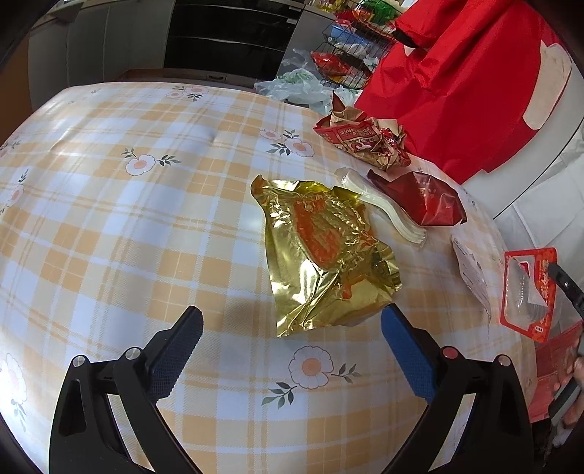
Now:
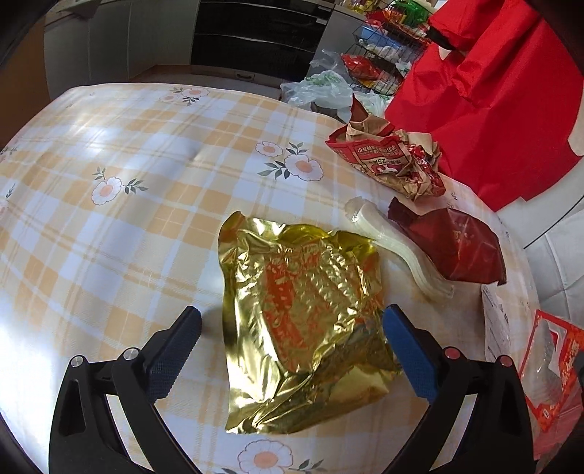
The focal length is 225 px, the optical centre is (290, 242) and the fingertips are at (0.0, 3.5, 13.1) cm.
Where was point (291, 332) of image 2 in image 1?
[318, 246]
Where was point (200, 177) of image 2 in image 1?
[223, 154]
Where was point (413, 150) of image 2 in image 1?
[382, 132]
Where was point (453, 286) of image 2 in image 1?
[425, 231]
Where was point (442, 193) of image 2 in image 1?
[408, 164]
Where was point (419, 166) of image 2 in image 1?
[388, 144]
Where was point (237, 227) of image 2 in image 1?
[261, 185]
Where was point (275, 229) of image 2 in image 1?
[289, 186]
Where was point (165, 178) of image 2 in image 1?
[193, 154]
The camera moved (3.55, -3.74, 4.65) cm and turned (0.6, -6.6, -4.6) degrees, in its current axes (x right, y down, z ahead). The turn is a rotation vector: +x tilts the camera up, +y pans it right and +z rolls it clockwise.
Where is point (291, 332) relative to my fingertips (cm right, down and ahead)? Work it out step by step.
Match in image 1: (318, 246)
Lens distortion: small
Corrected for the turn = (318, 246) rotated by (-0.6, 6.6, 4.6) degrees = (344, 252)
Disparity in y = 252 − 332 = -80 px
Pixels from centre = 252 − 242 = 10 px
Depth = (focal length × move down − pixels from centre × move ahead) / disparity = (225 × (-3.74) − 10 × 4.65) / (-80) = (-841.5 − 46.5) / (-80) = -888 / (-80) = 11.1 cm
Right of the camera ≈ 0.1 cm
Down from the camera ≈ 4.7 cm
From the fingertips = (right, down, depth) − fingertips = (0.1, 4.7, 11.1) − (0.0, 3.5, 13.1) = (0.1, 1.2, -2.0) cm
Would closing now pinch that exact spot? yes
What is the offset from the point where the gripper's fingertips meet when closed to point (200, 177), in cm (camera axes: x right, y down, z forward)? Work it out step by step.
Match in image 1: (223, 154)
Lens distortion: small
Corrected for the turn = (223, 154) rotated by (-0.6, 6.6, 4.6) degrees = (257, 155)
Disparity in x = 257 − 200 = 57 px
Pixels from centre = 257 − 290 = -33 px
Depth = (focal length × move right − pixels from centre × move ahead) / disparity = (225 × 3.55 − (-33) × 4.65) / 57 = (798.75 − (-153.45)) / 57 = 952.2 / 57 = 16.7 cm
Right of the camera ≈ -7.3 cm
Down from the camera ≈ -5.3 cm
From the fingertips = (right, down, depth) − fingertips = (-7.3, -5.3, 16.7) − (0.0, 3.5, 13.1) = (-7.3, -8.8, 3.6) cm
Would closing now pinch that exact spot? no
